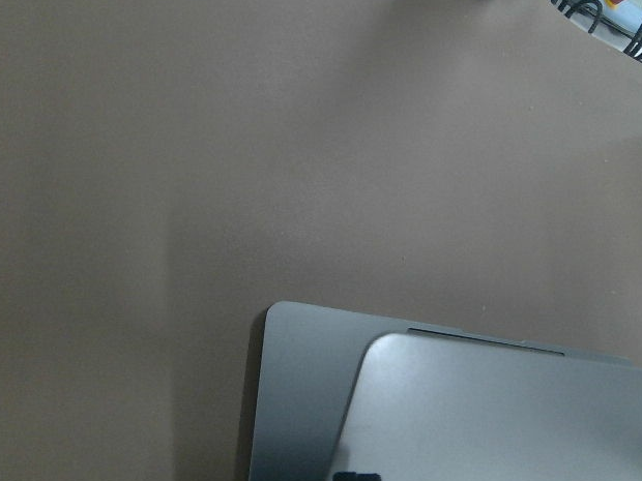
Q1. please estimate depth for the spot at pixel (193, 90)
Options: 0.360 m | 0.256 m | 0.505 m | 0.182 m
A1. 0.256 m

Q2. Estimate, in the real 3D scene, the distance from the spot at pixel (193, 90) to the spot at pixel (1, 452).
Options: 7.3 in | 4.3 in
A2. 7.3 in

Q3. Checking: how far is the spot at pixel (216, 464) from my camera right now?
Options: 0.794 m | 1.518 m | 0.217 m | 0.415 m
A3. 0.217 m

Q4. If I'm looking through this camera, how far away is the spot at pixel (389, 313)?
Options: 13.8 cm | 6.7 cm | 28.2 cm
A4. 28.2 cm

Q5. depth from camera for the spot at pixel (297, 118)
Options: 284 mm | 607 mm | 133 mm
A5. 284 mm

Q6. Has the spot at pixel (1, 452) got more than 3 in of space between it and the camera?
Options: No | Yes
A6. Yes

